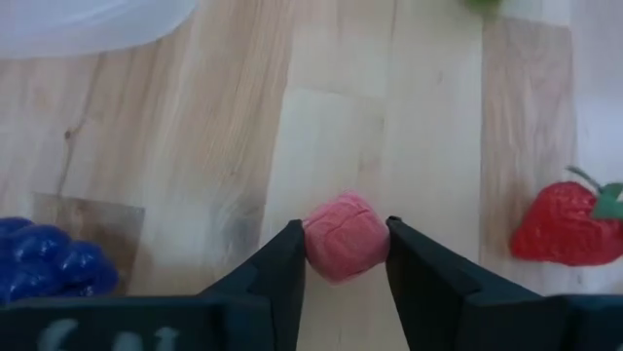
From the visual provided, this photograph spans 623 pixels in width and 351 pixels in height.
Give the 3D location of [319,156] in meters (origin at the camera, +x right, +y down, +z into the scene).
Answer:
(0.002, -0.009, 0.129)

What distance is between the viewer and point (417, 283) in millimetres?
79

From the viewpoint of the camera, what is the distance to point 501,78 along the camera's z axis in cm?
14.5

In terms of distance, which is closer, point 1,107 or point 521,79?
point 1,107

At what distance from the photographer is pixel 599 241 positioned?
4.08 inches

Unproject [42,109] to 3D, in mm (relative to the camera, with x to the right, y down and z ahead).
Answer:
(-107, -27, 123)

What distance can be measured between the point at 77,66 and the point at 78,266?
85mm

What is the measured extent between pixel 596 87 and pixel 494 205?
0.082m

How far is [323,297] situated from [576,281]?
0.343 feet

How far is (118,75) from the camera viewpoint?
0.129 m

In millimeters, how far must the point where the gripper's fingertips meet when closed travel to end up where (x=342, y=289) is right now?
25

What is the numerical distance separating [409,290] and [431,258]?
0.046 feet

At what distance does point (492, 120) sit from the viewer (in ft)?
0.459

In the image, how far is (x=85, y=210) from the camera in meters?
0.117

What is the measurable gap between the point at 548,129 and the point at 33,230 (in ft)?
0.650

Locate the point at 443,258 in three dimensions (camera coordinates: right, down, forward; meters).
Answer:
(0.030, 0.019, 0.074)

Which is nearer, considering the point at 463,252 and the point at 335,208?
the point at 335,208

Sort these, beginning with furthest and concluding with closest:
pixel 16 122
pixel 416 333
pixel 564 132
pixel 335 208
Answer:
pixel 564 132, pixel 16 122, pixel 335 208, pixel 416 333

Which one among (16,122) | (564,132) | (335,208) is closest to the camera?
(335,208)

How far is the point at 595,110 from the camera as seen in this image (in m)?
0.146

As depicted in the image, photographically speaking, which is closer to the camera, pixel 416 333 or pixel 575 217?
pixel 416 333

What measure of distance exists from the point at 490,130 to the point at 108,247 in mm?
162

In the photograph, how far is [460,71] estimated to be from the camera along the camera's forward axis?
5.66 inches

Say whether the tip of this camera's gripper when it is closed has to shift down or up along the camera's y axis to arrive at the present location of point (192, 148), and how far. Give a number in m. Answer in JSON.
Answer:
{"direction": "up", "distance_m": 0.031}

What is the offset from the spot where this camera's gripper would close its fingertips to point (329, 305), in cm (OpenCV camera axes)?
(-0.5, 2.8, 0.8)

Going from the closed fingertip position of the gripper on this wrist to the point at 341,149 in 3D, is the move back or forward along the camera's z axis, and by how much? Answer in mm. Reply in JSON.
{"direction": "forward", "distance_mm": 21}

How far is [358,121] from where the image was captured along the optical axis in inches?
5.28
